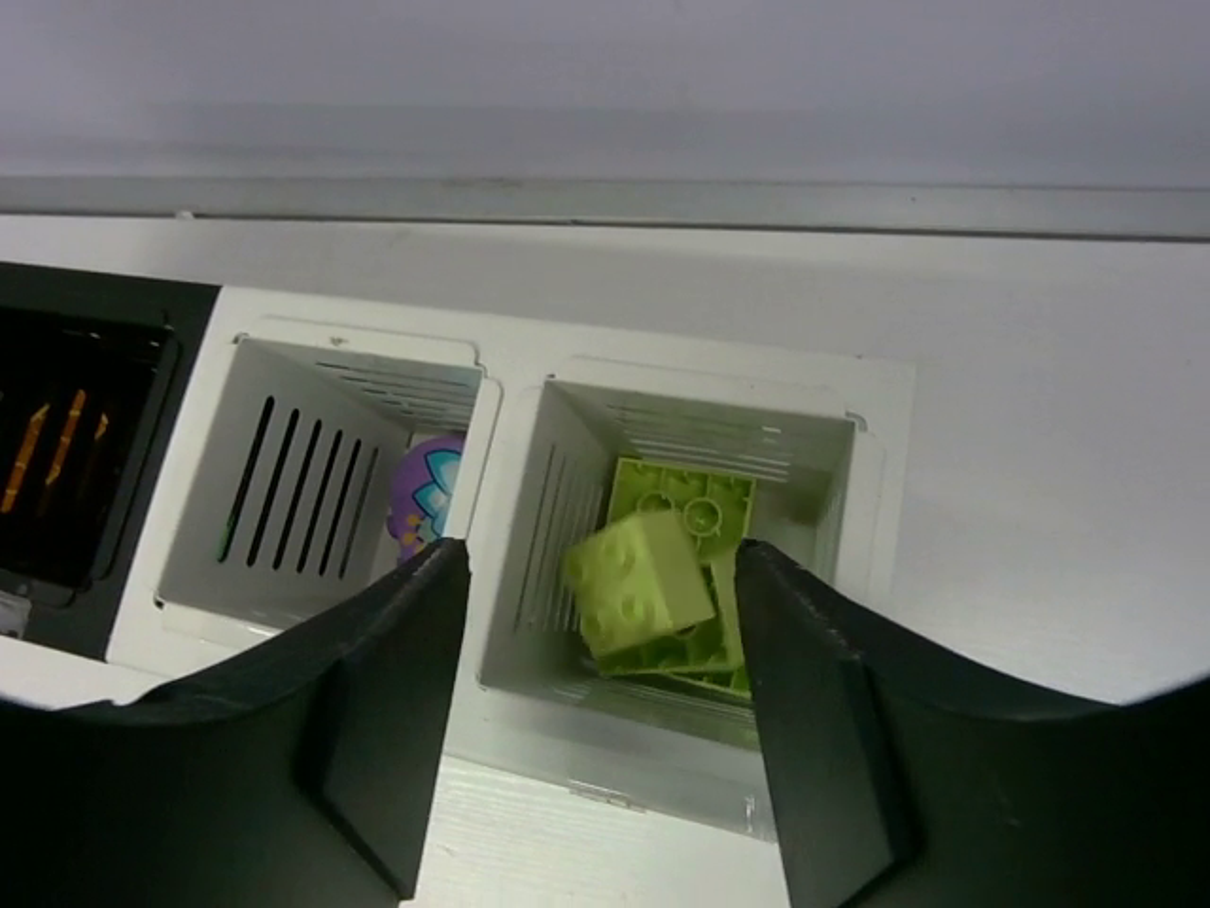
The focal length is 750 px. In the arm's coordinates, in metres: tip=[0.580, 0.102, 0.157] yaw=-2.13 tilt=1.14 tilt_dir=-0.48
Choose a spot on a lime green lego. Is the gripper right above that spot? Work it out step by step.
Lime green lego: at (636, 581)
Going straight down, the gripper lands at: (636, 582)
Error right in the image ≈ -0.001 m
Error up in the image ≈ 0.001 m
Image right, in the arm's axes = (cos(yaw), sin(yaw)) = (cos(-2.13), sin(-2.13)) = (-0.531, -0.848)
Image up, in the arm's axes = (-sin(yaw), cos(yaw)) = (0.848, -0.531)
Move = error right × image right + error up × image up = -0.001 × (-0.531, -0.848) + 0.001 × (0.848, -0.531) = (0.001, 0.000) m
Target = tip + move = (0.580, 0.102) + (0.001, 0.000) = (0.581, 0.102) m
Distance to move = √(0.001² + 0.000²) = 0.001 m
Lined up (within 0.02 m)? 0.001 < 0.02, so yes
